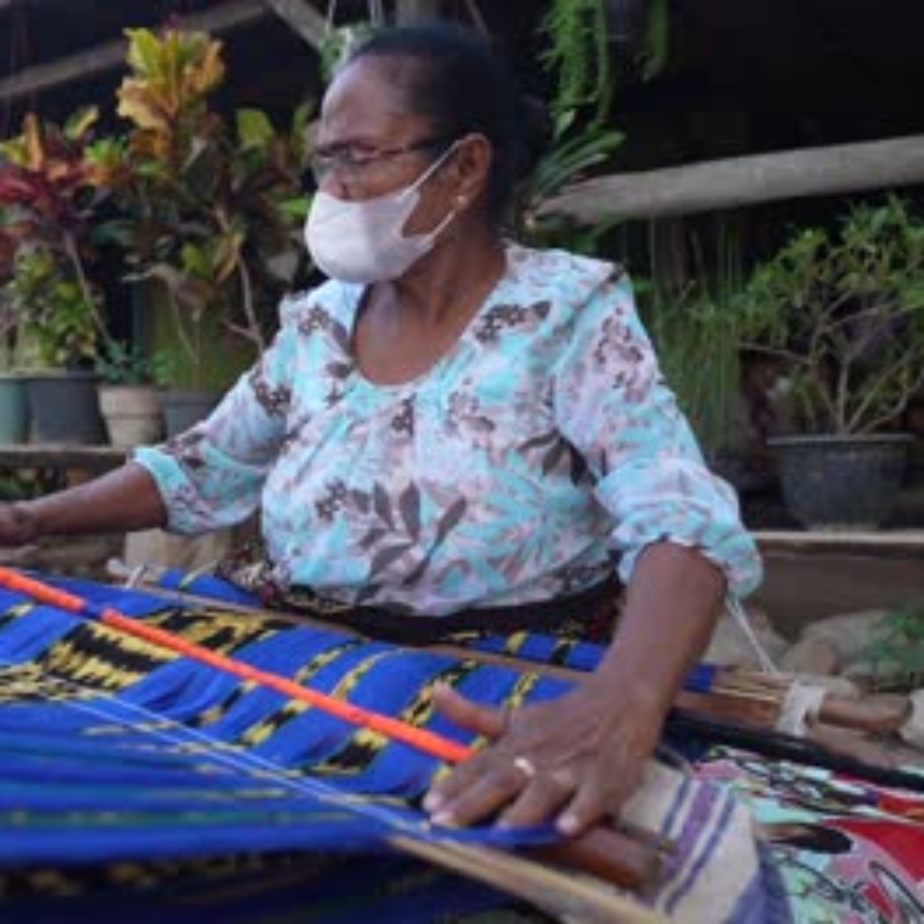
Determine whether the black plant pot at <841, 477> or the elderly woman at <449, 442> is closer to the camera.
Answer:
The elderly woman is closer.
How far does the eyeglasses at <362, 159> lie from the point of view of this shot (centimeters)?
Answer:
That's 185.8 centimeters.
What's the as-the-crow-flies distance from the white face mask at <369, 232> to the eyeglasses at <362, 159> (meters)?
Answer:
They're about 0.081 meters apart.
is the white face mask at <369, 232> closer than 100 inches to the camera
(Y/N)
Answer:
Y
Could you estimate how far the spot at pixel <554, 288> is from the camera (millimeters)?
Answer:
Estimated at 1739 millimeters.
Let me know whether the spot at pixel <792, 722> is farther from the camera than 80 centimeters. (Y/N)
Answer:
Y
